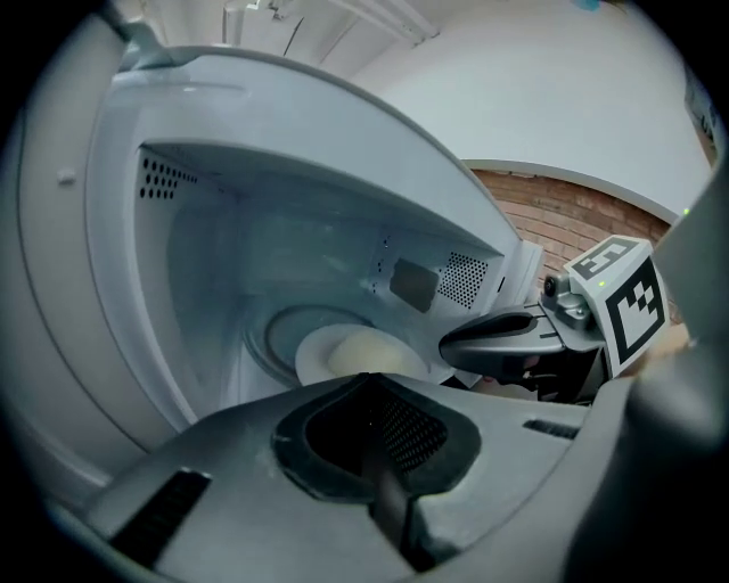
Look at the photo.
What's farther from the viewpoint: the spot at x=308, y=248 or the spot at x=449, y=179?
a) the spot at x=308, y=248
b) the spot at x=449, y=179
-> a)
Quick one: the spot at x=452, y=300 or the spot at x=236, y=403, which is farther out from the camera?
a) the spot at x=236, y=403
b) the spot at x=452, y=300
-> b)
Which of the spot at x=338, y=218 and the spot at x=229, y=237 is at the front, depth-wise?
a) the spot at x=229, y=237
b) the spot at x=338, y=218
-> a)
